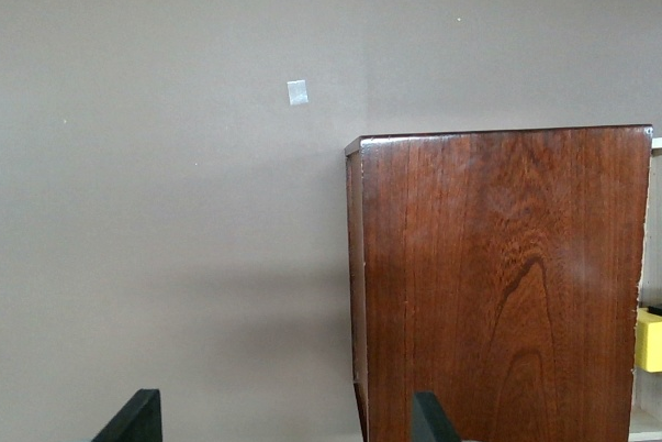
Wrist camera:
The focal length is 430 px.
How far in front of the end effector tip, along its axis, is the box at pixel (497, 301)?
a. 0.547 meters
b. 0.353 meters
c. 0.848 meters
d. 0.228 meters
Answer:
d
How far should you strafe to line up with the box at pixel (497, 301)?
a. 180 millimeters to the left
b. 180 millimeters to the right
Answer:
b
